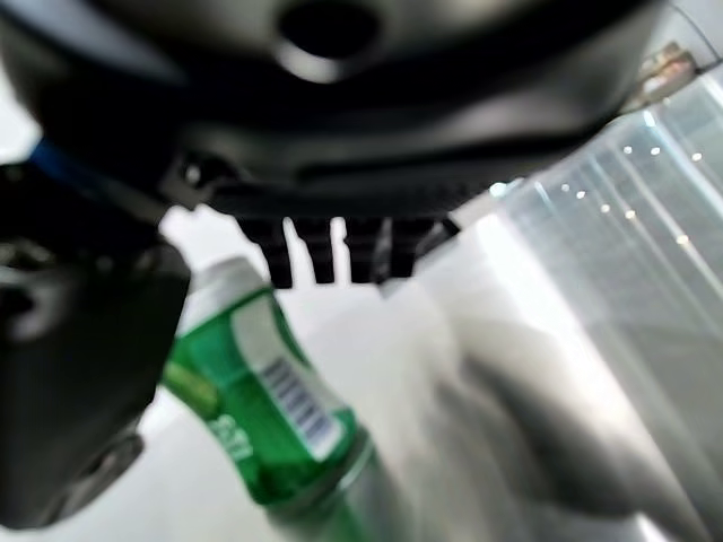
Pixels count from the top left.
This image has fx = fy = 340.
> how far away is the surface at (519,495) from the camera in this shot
Roughly 11.4 cm.
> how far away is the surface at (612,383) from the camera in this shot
Roughly 13.0 cm.
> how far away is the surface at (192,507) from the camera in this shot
Roughly 16.4 cm.
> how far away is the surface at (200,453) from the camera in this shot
Roughly 19.3 cm.
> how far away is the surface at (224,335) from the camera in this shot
Roughly 10.8 cm.
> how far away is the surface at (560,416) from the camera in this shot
Roughly 12.8 cm.
